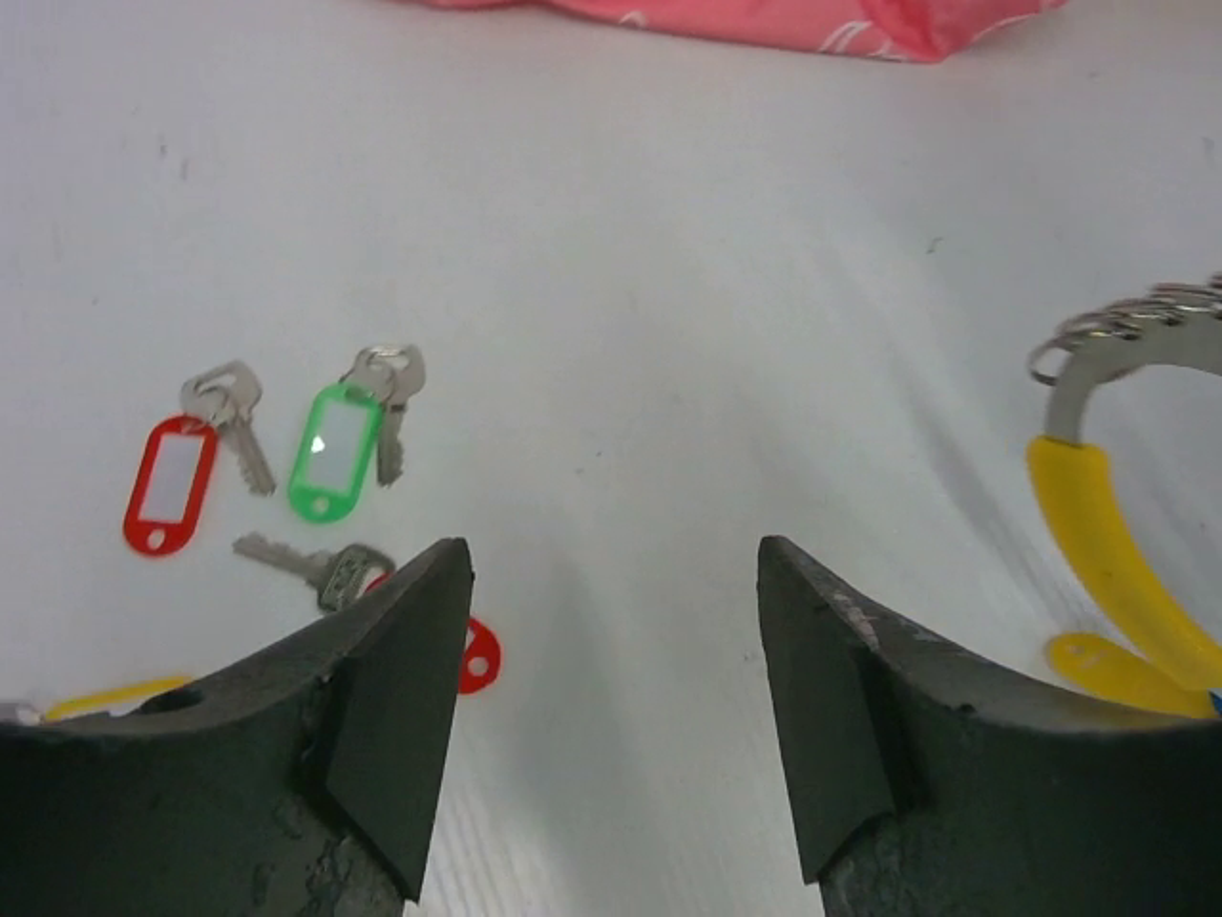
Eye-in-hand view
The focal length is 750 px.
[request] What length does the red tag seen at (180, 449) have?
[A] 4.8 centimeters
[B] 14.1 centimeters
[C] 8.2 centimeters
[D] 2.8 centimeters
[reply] [A]
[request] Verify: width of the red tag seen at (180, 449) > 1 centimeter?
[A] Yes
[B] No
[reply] [A]
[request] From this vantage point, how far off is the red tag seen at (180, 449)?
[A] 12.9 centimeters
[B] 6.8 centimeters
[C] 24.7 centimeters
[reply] [C]
